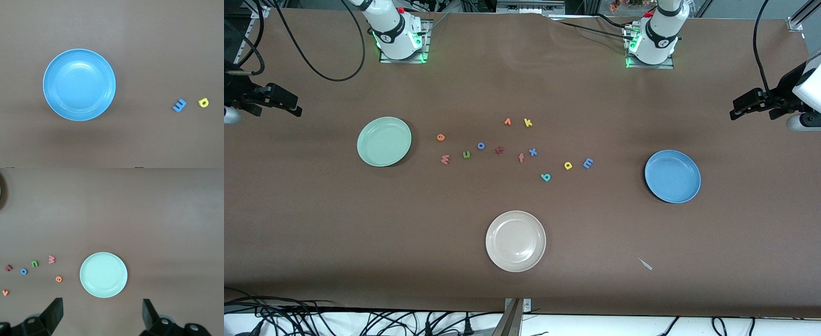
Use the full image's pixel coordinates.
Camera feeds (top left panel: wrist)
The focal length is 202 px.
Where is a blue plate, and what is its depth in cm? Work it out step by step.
Pixel: (79, 84)
Edge pixels: (42, 85), (116, 85)
Span in the image = 116 - 42 = 74 px
Physical span: about 19.8 cm
Distance from the camera = focal length * physical span / span in the image = 202 * 19.8 / 74 = 54.0 cm
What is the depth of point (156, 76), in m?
0.572
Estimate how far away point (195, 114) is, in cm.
59.5
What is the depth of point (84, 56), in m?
0.547
